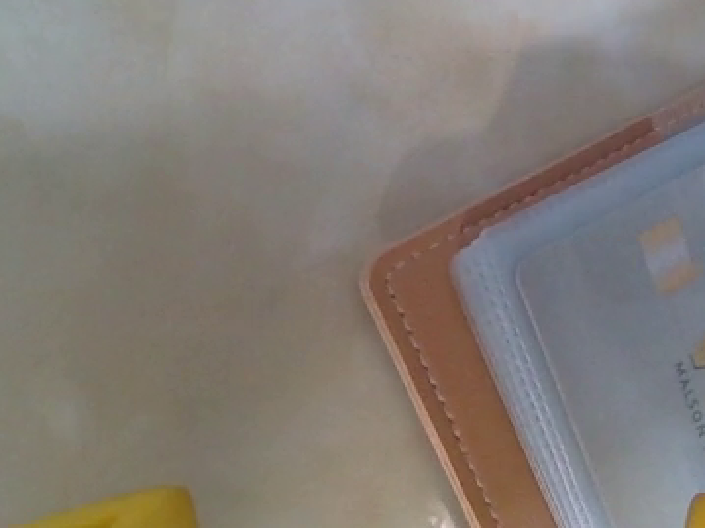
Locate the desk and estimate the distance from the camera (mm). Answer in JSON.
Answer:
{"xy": [116, 124], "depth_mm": 106}

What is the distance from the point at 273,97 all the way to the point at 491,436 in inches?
2.43

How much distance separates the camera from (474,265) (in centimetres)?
11.4

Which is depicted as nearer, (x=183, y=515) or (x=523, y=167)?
(x=183, y=515)

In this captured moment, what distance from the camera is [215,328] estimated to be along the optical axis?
0.111 metres

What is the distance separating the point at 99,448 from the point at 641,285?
8.2 cm

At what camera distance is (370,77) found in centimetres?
11.6

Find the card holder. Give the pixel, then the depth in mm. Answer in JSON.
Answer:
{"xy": [458, 421], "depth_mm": 119}

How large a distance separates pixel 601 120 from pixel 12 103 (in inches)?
3.51

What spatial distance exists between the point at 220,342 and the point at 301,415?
0.052 feet

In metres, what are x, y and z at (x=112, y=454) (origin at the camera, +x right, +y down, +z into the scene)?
(-0.032, 0.025, 0.107)

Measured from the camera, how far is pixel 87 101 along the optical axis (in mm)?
105

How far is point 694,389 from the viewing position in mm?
119

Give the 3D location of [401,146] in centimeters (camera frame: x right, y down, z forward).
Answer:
(0.8, -1.8, 11.7)

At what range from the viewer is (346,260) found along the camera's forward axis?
0.116 metres

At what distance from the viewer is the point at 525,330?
0.370 feet

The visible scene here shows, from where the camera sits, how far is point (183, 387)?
0.110 m
